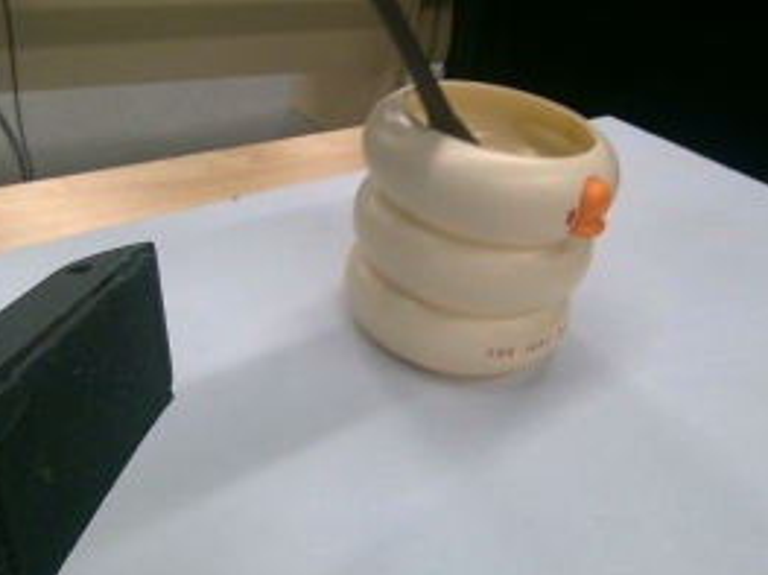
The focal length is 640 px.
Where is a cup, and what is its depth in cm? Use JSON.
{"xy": [477, 217], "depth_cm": 22.2}
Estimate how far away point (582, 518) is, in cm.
21.7
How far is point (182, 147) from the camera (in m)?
1.903
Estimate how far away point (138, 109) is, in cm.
209.4
